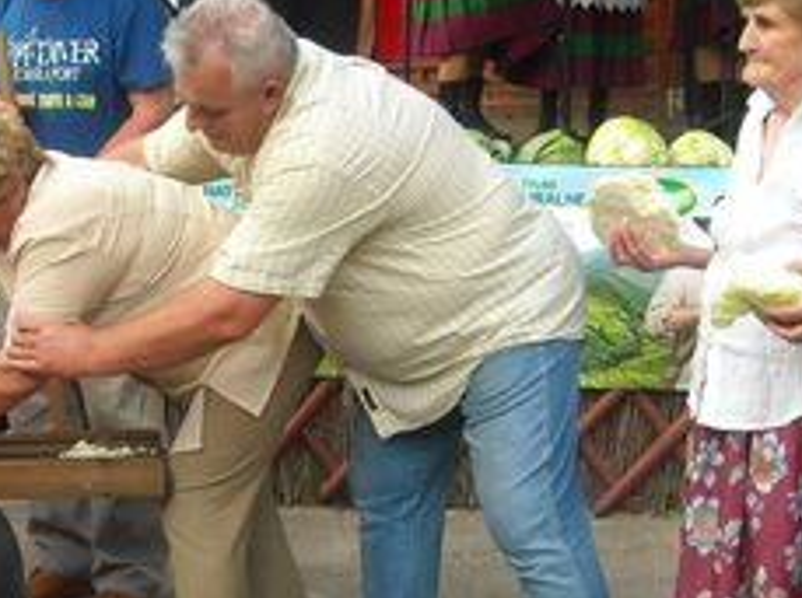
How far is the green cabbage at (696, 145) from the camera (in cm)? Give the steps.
Endpoints: (667, 149), (733, 149)
Real span ~ 20.5 cm
Span in the image = 733 - 667 = 66 px
Focal length ~ 1890 px
Distance from the camera = focal length * real span / span in the image = 1890 * 20.5 / 66 = 587.0 cm
